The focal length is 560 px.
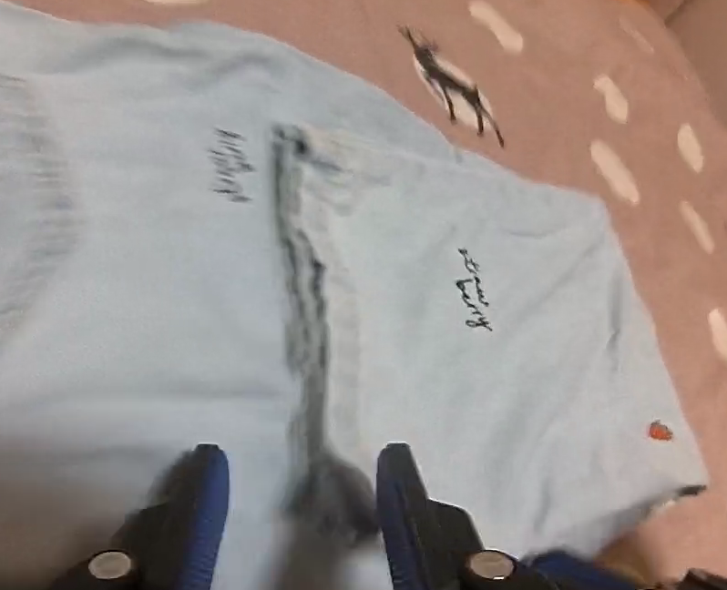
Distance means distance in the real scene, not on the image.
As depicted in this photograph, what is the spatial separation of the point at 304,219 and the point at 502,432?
0.101 meters

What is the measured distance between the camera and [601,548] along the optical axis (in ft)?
0.644

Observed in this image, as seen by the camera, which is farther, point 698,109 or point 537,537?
point 698,109

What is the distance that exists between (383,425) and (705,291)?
1.418ft

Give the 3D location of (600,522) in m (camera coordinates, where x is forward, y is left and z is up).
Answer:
(0.200, -0.098, -0.091)

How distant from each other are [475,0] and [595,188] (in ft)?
0.728

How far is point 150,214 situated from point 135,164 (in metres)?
0.018

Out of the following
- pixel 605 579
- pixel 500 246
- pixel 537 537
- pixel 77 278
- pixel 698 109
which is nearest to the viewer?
pixel 77 278

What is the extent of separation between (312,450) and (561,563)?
0.090 metres

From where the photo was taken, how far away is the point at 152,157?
0.517ft

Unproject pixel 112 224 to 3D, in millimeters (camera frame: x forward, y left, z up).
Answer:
(139, 67, 19)

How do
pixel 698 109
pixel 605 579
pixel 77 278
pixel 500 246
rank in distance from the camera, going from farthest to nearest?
pixel 698 109 → pixel 500 246 → pixel 605 579 → pixel 77 278

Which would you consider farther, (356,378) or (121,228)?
(356,378)

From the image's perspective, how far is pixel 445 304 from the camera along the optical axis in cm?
20.8

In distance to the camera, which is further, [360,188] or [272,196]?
[360,188]

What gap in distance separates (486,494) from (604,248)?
218 millimetres

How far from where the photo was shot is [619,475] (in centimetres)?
22.2

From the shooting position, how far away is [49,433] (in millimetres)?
104

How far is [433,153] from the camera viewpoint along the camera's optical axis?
25.4 cm

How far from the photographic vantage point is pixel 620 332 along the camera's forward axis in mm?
291

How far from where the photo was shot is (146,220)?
146mm

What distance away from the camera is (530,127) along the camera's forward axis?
38.1 cm

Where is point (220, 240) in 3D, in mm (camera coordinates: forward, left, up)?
(159, 41, 16)
